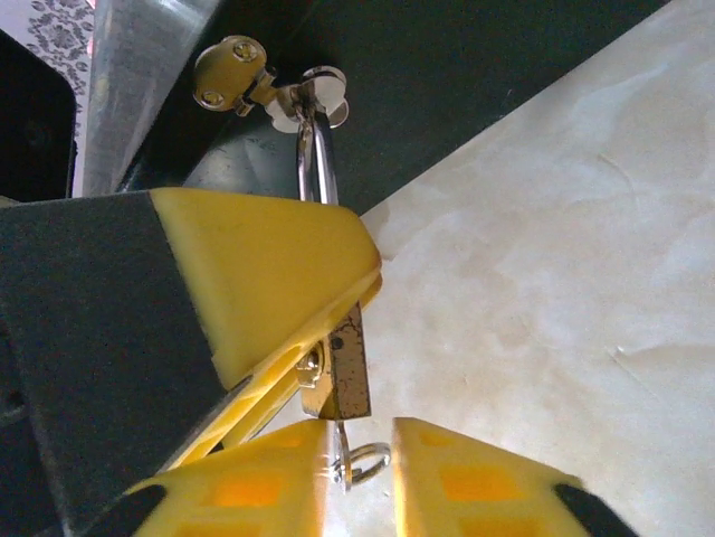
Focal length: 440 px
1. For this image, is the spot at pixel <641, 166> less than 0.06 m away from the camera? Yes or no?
no
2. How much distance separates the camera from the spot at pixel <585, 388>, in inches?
4.2 in
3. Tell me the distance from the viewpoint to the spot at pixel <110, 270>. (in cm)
6.9 cm
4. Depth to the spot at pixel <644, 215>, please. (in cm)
10.1 cm
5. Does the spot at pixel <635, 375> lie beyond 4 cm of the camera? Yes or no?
yes
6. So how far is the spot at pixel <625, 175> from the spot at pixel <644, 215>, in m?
0.011 m
